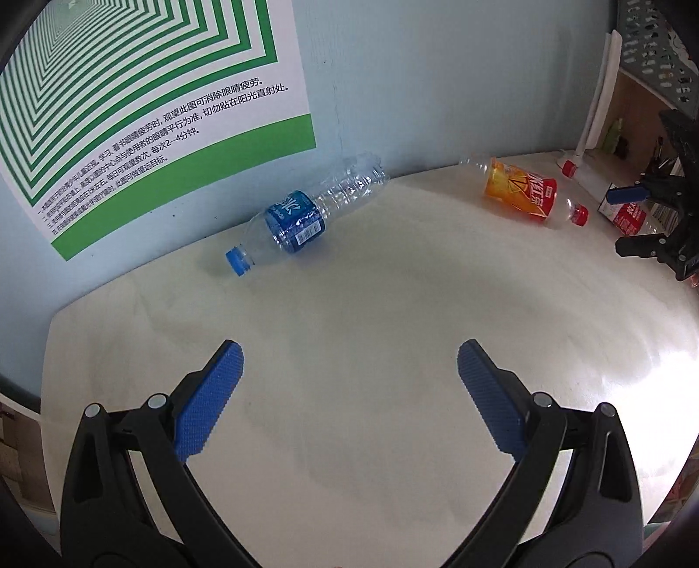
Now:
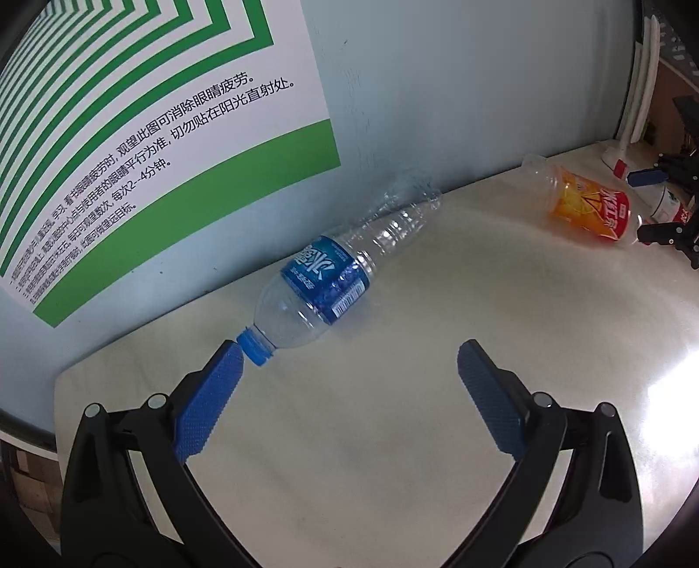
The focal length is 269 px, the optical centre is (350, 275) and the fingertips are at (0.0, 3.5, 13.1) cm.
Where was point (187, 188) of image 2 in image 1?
[205, 152]
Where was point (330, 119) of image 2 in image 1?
[310, 114]
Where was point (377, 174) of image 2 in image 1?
[342, 156]
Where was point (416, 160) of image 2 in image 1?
[374, 148]
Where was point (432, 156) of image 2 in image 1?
[389, 148]
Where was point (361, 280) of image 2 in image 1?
[318, 221]
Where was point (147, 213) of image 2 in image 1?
[174, 165]
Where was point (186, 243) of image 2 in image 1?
[197, 194]
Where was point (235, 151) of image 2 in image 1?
[242, 130]
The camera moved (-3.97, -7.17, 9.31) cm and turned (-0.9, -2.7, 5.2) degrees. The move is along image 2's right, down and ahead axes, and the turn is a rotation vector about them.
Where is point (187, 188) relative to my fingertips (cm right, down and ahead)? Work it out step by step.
Same point in image 1: (205, 152)
Lens distortion: too large to triangulate
Depth ≈ 21.4 cm
Right of the camera ≈ -15.7 cm
Down from the camera ≈ -8.3 cm
From the fingertips = (right, down, depth) - fingertips = (-15.7, -8.3, 21.4) - (0.0, 3.5, 13.1) = (-15.7, -11.8, 8.3) cm
Would closing now pinch that exact spot? no
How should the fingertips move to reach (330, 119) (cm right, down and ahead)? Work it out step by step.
Same point in image 1: (310, 114)
Lens distortion: too large to triangulate
Depth ≈ 22.4 cm
Right of the camera ≈ -1.9 cm
Down from the camera ≈ -14.7 cm
From the fingertips = (right, down, depth) - fingertips = (-1.9, -14.7, 22.4) - (0.0, 3.5, 13.1) = (-1.9, -18.2, 9.3) cm
Would closing now pinch that exact spot? no
